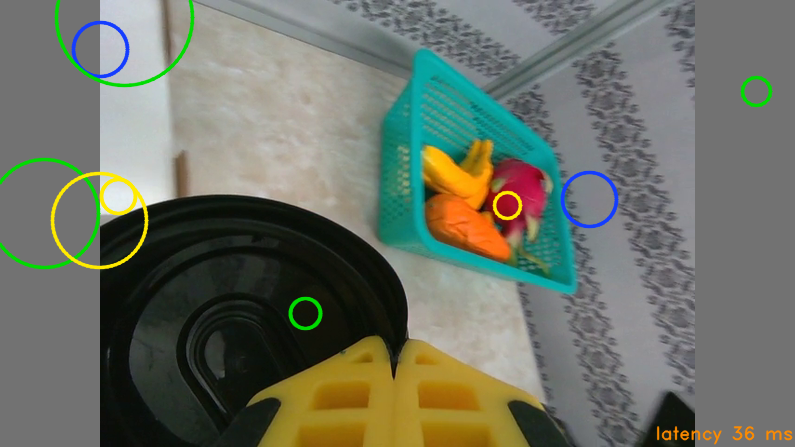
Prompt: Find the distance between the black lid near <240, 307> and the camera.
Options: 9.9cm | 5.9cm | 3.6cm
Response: 9.9cm

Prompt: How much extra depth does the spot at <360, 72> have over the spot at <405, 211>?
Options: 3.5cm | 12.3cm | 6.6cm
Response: 12.3cm

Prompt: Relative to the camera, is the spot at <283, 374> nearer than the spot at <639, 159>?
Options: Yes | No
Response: Yes

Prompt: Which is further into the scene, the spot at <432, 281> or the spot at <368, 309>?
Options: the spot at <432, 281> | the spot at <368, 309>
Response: the spot at <432, 281>

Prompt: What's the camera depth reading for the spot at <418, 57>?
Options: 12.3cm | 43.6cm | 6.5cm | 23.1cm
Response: 43.6cm

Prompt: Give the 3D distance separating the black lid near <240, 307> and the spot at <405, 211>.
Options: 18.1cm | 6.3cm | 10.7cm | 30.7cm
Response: 30.7cm

